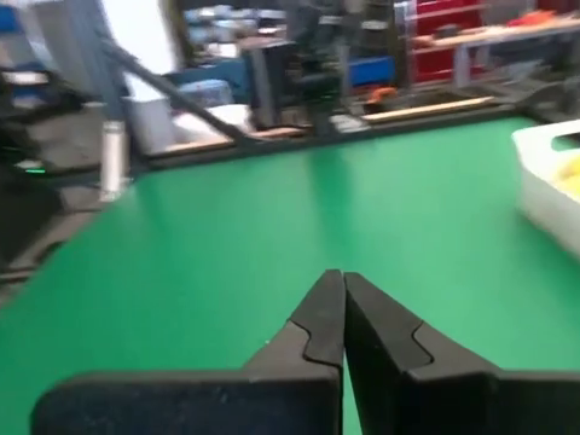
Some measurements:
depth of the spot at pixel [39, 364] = 32 cm
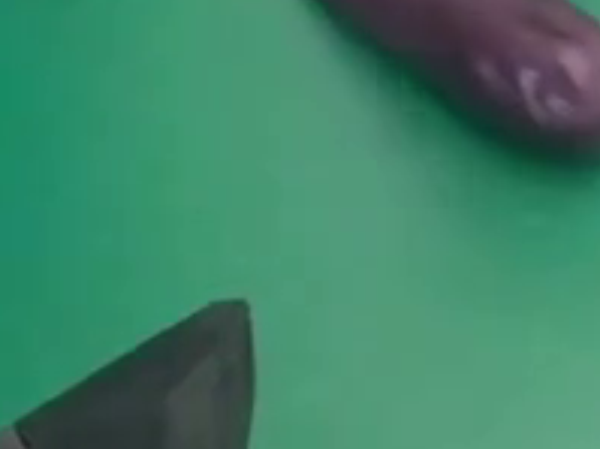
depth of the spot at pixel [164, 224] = 30 cm
